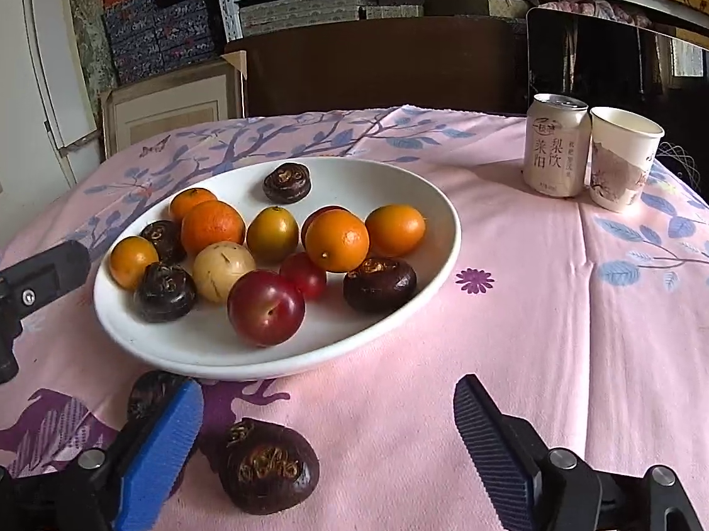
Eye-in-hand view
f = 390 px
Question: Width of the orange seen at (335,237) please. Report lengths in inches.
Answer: 1.4 in

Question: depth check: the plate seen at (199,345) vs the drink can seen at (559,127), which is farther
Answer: The drink can

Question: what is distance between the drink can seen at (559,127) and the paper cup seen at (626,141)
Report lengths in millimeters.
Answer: 63 mm

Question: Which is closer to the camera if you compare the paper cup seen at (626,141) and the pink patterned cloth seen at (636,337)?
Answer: The pink patterned cloth

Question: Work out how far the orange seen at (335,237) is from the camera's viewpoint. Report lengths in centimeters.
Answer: 20.6 cm

